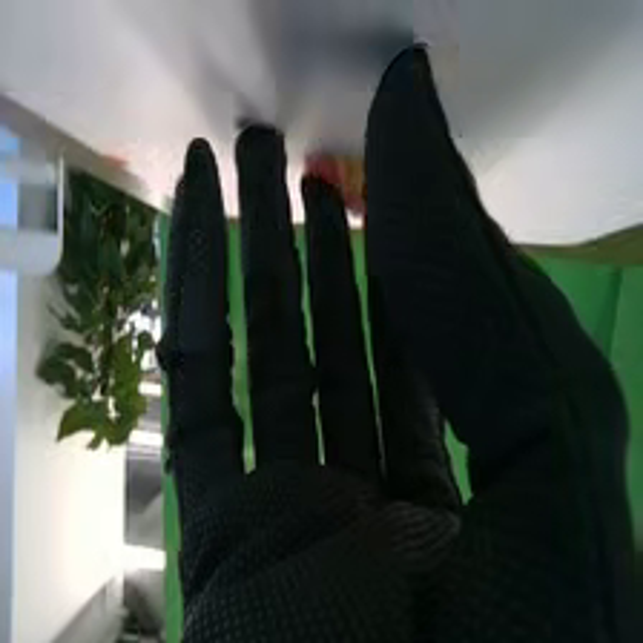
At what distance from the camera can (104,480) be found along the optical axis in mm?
3021

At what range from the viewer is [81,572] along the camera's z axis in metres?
2.83

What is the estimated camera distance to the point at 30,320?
2207 mm

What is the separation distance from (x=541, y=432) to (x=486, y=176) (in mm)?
110

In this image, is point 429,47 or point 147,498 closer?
point 429,47

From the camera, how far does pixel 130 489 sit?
11.604 ft

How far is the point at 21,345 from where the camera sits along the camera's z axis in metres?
2.16

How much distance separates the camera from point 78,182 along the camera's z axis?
2346mm

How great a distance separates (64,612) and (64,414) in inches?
41.31

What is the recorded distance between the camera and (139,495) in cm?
355.0

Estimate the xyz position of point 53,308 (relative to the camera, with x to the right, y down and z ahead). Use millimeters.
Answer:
(-1985, -43, 2349)

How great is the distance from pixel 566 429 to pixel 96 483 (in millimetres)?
3642

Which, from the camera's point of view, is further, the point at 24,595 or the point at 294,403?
the point at 24,595

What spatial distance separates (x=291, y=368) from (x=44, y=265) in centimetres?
270.7

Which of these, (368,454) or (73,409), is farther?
(73,409)

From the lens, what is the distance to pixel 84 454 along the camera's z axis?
108.27 inches

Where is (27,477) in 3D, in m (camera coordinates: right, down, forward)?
(-2.101, 0.633, 2.274)
